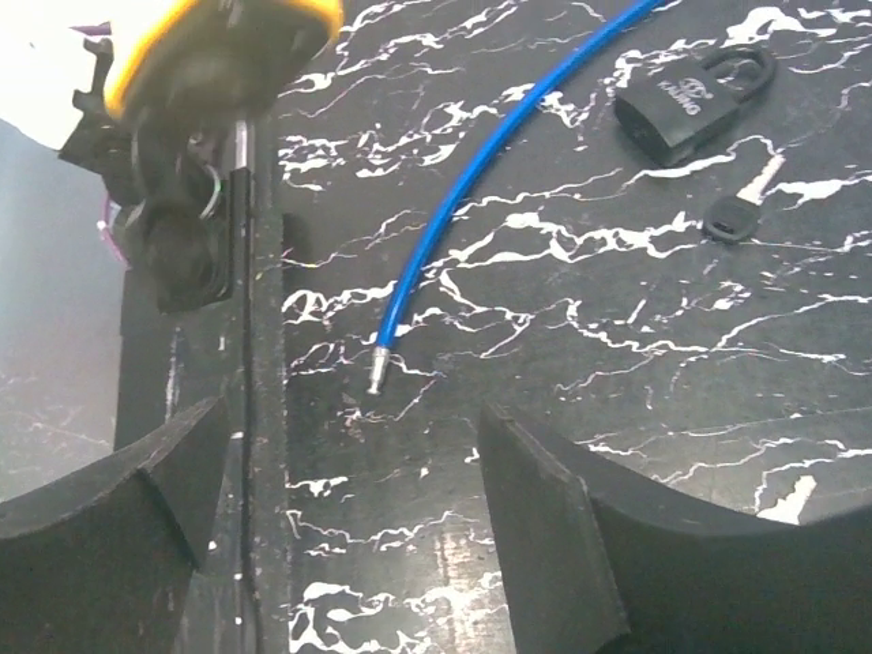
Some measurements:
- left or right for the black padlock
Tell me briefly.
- Right.
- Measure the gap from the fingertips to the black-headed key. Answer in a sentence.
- It's 30.9 cm.
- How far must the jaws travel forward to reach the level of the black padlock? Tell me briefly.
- The black padlock: 24.7 cm.
